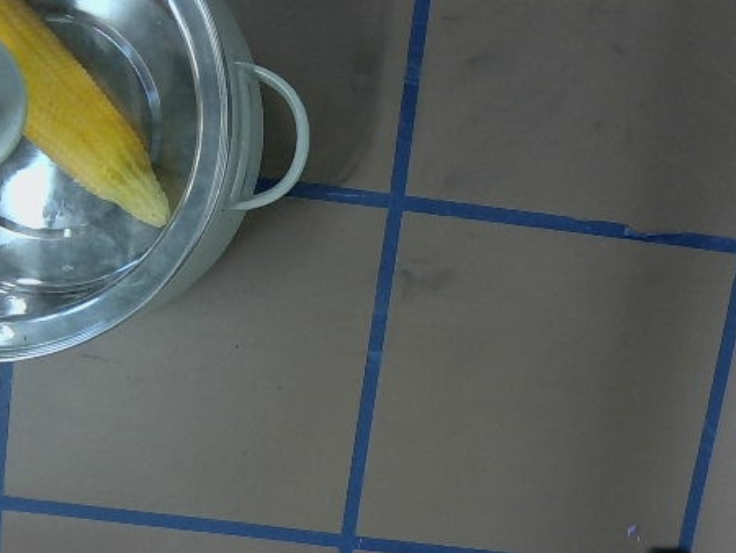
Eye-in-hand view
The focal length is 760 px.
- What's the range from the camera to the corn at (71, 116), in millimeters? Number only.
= 393
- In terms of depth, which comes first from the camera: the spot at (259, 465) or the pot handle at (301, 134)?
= pot handle at (301, 134)
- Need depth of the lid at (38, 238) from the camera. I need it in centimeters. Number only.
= 41.5
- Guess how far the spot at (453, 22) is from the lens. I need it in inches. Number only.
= 19.0
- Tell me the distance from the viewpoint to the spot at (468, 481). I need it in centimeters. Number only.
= 52.4
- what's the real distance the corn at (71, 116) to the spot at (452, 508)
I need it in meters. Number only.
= 0.351
